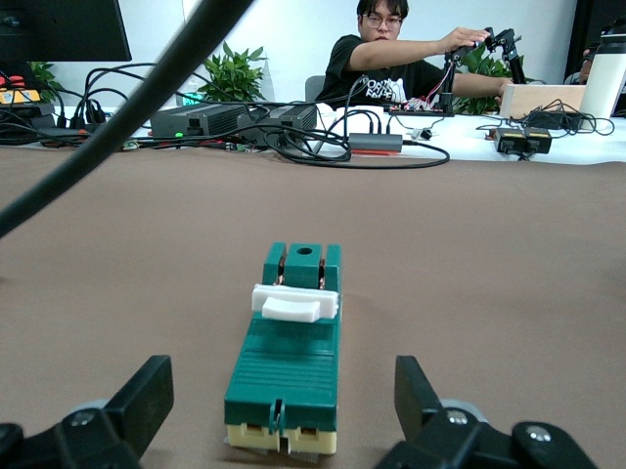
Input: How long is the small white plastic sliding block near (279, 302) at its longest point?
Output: ~3.8 centimetres.
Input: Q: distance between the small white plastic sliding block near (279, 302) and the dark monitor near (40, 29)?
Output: ~90.6 centimetres.
